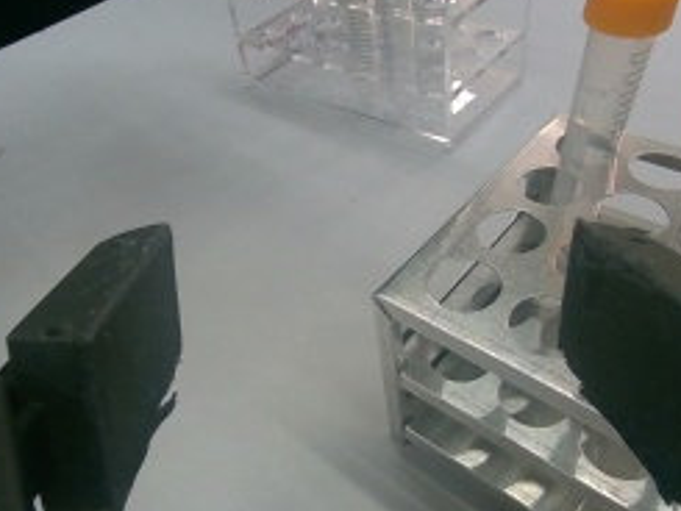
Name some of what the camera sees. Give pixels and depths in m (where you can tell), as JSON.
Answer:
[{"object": "clear rack", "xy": [393, 20]}, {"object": "metal rack", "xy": [490, 354], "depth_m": 0.141}]

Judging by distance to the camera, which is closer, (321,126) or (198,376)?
(198,376)

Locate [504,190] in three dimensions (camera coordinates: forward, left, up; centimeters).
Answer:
(18.1, -4.9, 1.9)

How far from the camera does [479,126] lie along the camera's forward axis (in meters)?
0.334

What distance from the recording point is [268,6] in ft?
1.130

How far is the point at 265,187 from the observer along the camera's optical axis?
0.316 meters

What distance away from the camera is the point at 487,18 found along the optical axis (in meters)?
0.327

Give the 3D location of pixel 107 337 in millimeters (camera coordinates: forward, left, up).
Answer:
(73, 29, -10)

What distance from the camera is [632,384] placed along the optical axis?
0.282 ft

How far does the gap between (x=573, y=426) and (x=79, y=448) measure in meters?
0.124

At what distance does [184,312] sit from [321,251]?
2.63 inches

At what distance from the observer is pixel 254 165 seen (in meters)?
0.332

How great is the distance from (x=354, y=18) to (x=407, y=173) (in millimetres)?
85

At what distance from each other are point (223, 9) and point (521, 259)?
41.2cm

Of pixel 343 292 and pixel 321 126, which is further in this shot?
pixel 321 126

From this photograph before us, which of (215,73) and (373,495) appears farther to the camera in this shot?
(215,73)

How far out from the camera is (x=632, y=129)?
31.8 cm

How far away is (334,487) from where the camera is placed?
0.197 m
